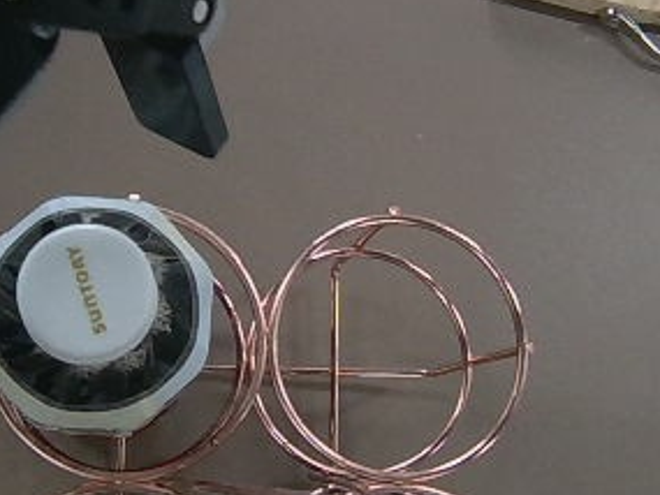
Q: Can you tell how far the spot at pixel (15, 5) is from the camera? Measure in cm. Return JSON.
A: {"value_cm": 16}
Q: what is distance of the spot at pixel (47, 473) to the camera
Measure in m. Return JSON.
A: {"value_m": 0.43}
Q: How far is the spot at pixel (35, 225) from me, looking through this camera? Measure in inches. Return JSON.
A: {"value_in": 11}
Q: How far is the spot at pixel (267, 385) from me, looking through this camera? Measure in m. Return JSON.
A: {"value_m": 0.46}
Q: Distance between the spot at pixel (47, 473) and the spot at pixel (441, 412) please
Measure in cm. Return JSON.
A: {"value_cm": 17}
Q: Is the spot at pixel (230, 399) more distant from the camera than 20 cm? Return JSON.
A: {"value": true}
